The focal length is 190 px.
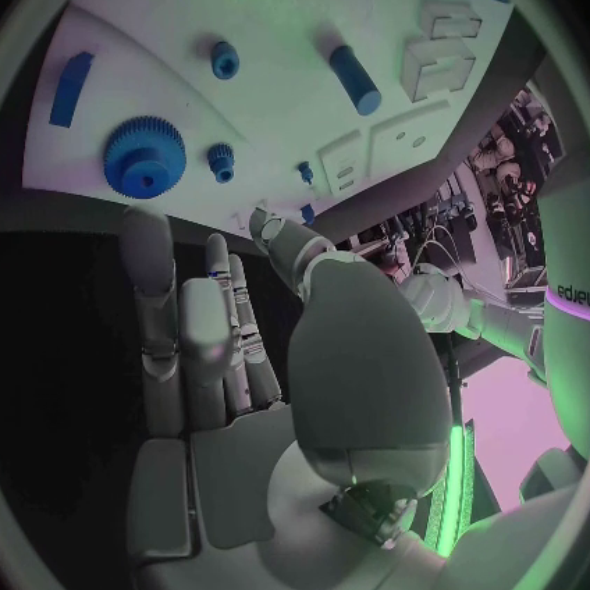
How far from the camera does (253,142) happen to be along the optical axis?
0.14 meters

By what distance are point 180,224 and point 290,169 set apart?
156 millimetres

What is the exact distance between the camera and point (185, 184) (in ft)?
0.50

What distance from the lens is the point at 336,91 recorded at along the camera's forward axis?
118 mm

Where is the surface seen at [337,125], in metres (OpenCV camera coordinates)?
(0.044, -0.137, 0.160)

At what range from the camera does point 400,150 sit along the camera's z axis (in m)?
0.22

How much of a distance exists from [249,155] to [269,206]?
0.11 meters

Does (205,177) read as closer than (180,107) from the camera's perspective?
No

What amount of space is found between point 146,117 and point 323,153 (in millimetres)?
176

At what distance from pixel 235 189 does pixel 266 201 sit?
0.06 m

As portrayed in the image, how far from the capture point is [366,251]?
5.250 ft

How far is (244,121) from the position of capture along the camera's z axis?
119 millimetres

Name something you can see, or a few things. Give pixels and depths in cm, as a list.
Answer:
- blue gear [145,155]: 8.6 cm

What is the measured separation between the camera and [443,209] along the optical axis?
1139 mm

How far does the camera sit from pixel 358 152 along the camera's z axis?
20.4cm

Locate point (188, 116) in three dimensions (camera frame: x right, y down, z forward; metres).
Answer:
(-0.072, -0.100, 0.095)

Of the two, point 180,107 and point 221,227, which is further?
point 221,227

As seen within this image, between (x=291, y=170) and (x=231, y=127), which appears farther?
(x=291, y=170)
